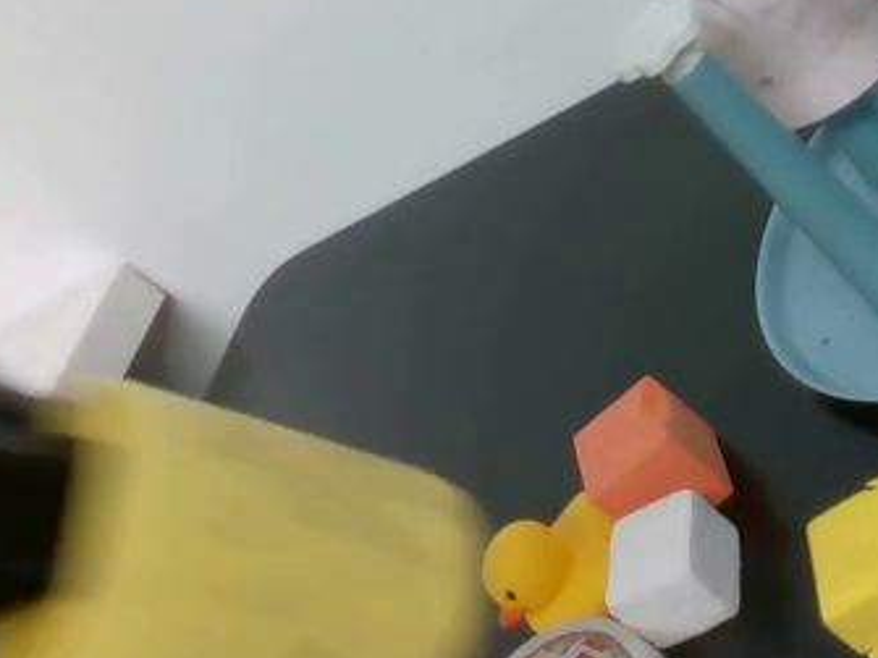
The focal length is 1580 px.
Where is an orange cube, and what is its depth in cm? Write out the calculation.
Pixel: (648, 449)
Opposite edges: (603, 507), (704, 420)
Apparent size = sqrt((704 - 603)^2 + (507 - 420)^2) = 133 px
True size ≈ 4.6 cm
Depth = focal length * true size / apparent size = 1580 * 4.6 / 133 = 54.6 cm
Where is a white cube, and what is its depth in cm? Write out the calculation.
Pixel: (672, 588)
Opposite edges: (673, 494), (673, 643)
Apparent size = 643 - 494 = 149 px
True size ≈ 4.5 cm
Depth = focal length * true size / apparent size = 1580 * 4.5 / 149 = 47.7 cm
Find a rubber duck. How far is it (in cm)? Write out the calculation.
Pixel: (543, 572)
Opposite edges: (540, 522), (564, 619)
Apparent size = sqrt((564 - 540)^2 + (619 - 522)^2) = 100 px
True size ≈ 3.4 cm
Depth = focal length * true size / apparent size = 1580 * 3.4 / 100 = 53.7 cm
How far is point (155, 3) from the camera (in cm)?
84.8
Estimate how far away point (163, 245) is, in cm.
99.6
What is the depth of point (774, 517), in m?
0.505
